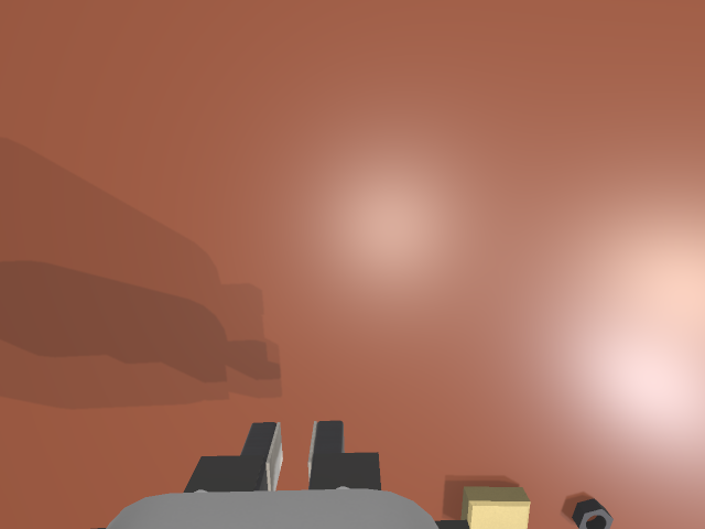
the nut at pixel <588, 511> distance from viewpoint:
20.5 centimetres.
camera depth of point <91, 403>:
19.7 centimetres.
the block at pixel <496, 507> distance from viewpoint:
19.8 centimetres.
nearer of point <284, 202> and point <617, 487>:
Point <284, 202>.
